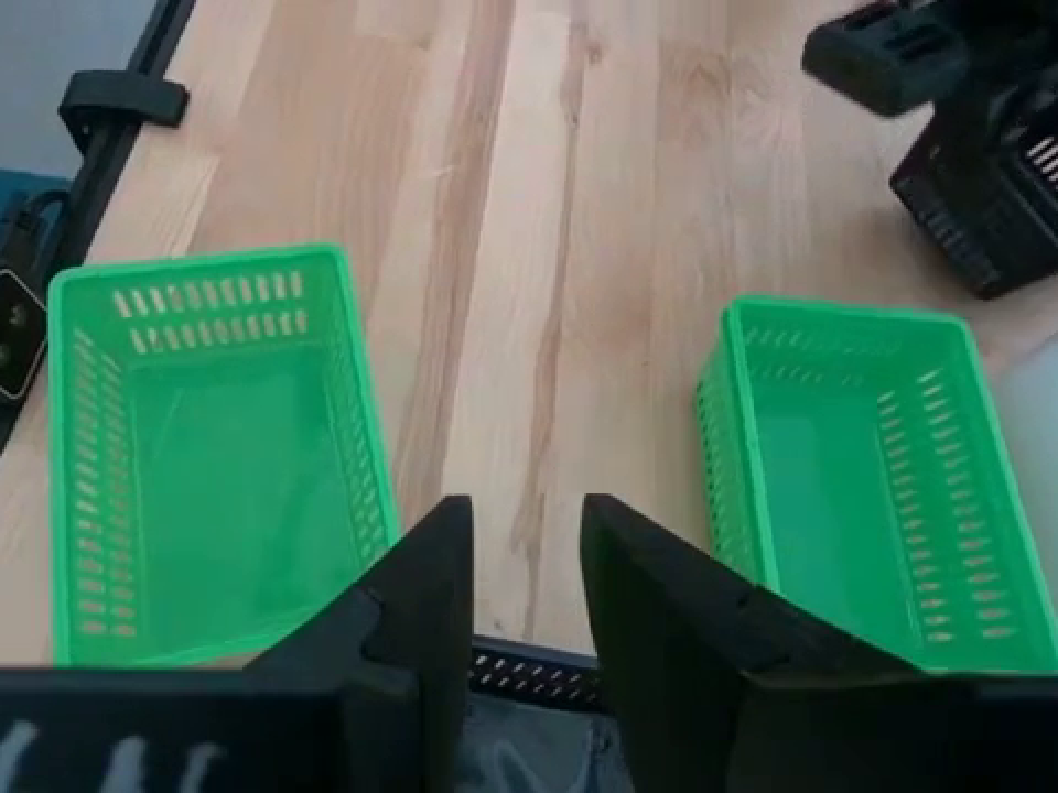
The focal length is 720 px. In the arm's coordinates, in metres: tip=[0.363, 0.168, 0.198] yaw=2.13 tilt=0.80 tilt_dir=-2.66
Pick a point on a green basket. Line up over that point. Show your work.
Green basket: at (225, 505)
Where the gripper would land: (448, 651)
Offset right in the picture ≈ -0.091 m
Offset up in the picture ≈ 0.056 m
Picture right, in the arm's axes = (cos(yaw), sin(yaw)) = (cos(2.13), sin(2.13)) = (-0.531, 0.848)
Picture up, in the arm's axes = (-sin(yaw), cos(yaw)) = (-0.848, -0.531)
Move = offset right × picture right + offset up × picture up = -0.091 × (-0.531, 0.848) + 0.056 × (-0.848, -0.531) = (0.001, -0.107) m
Target = tip + move = (0.363, 0.168) + (0.001, -0.107) = (0.364, 0.061) m
Distance to move = √(0.001² + (-0.107)²) = 0.107 m
Lined up before moving (within 0.02 m)? 0.107 ≥ 0.02, so no
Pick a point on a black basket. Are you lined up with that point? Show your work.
Black basket: at (1023, 186)
Where the gripper would land: (448, 651)
Offset right in the picture ≈ 0.272 m
Offset up in the picture ≈ 0.206 m
Picture right, in the arm's axes = (cos(yaw), sin(yaw)) = (cos(2.13), sin(2.13)) = (-0.531, 0.848)
Picture up, in the arm's axes = (-sin(yaw), cos(yaw)) = (-0.848, -0.531)
Move = offset right × picture right + offset up × picture up = 0.272 × (-0.531, 0.848) + 0.206 × (-0.848, -0.531) = (-0.319, 0.121) m
Target = tip + move = (0.363, 0.168) + (-0.319, 0.121) = (0.044, 0.289) m
Distance to move = √((-0.319)² + 0.121²) = 0.341 m
Lined up (within 0.02 m)? 0.341 ≥ 0.02, so no
